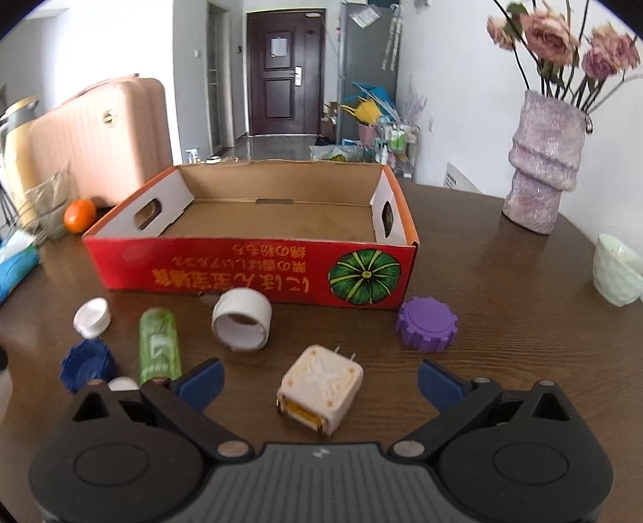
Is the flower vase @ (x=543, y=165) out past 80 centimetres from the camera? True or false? false
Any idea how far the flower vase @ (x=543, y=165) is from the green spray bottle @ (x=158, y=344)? 54.8 centimetres
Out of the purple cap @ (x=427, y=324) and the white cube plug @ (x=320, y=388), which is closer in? the white cube plug
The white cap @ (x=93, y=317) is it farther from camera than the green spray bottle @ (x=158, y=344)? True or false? true
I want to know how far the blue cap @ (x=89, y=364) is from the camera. 19.8 centimetres
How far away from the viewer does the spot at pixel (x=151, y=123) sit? 40.2 centimetres
